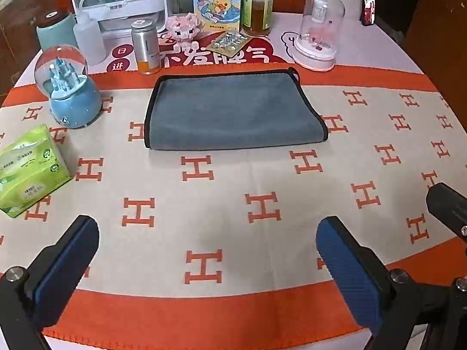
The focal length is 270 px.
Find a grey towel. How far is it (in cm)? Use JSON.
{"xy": [235, 111], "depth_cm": 45.6}
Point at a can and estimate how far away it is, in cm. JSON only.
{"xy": [146, 46], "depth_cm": 49.7}
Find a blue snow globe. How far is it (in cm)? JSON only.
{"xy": [73, 94], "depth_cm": 41.1}
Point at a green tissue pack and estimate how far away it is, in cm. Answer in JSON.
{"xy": [28, 169], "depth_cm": 33.0}
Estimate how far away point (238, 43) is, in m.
0.610
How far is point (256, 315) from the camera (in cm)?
26.6
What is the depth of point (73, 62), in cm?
39.2
